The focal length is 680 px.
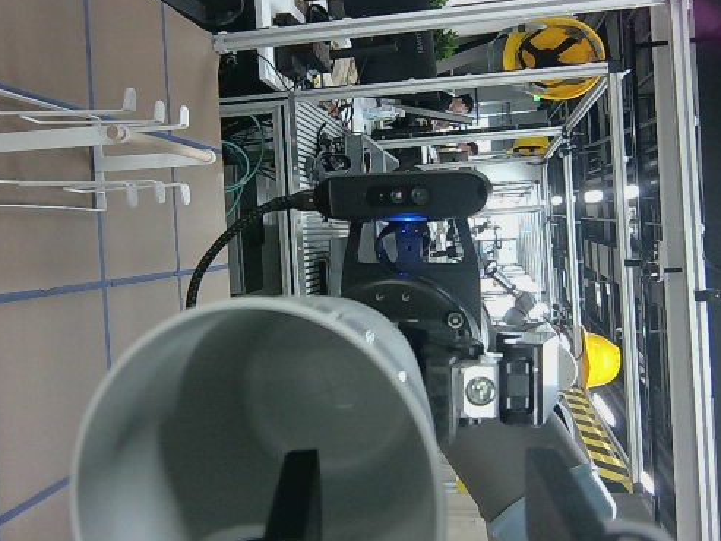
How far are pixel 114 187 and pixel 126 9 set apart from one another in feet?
1.075

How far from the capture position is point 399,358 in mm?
156

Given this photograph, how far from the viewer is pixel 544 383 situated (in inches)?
8.97

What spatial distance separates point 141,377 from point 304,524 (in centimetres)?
5.3

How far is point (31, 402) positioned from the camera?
2.661 ft

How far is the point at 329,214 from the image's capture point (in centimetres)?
33.1

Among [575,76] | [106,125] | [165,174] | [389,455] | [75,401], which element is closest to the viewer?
[389,455]

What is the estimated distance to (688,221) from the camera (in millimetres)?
1537

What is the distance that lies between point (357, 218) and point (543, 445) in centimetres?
18.6

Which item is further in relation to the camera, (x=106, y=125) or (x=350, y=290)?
(x=106, y=125)

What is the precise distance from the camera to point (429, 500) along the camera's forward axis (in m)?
0.152

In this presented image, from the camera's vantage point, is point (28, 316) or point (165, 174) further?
point (165, 174)

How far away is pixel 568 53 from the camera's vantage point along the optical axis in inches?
80.25

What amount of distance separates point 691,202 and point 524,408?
1.491 metres

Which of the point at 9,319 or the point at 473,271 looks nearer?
the point at 473,271

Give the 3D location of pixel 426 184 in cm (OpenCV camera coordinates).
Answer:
(3.2, -4.1, 32.3)

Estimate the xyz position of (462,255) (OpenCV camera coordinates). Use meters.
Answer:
(0.047, -0.007, 0.314)

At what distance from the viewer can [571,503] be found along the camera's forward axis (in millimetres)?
129

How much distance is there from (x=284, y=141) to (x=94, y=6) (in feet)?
3.715

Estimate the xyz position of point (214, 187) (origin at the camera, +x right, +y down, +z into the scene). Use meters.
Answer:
(-0.295, -0.167, 1.370)

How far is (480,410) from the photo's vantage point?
0.218m

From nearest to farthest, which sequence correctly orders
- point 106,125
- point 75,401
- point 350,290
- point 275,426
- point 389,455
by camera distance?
point 389,455 < point 275,426 < point 350,290 < point 106,125 < point 75,401
